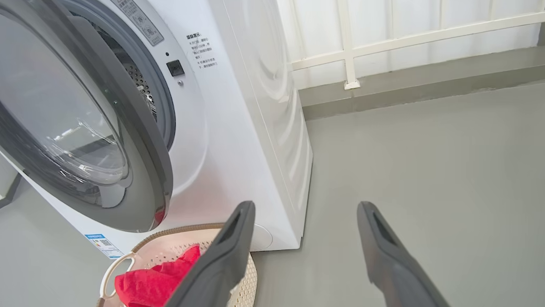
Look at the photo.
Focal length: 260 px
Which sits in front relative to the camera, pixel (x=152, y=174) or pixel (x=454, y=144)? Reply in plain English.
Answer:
Pixel (x=152, y=174) is closest.
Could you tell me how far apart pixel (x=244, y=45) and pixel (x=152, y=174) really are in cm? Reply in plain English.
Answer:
Approximately 24.3 centimeters.
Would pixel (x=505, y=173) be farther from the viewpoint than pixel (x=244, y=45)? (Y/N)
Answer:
Y
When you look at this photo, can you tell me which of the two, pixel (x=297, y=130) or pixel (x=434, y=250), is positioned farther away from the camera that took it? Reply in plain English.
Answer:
It's pixel (x=297, y=130).
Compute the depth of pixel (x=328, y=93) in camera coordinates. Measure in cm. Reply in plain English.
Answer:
Approximately 119.6 centimeters.
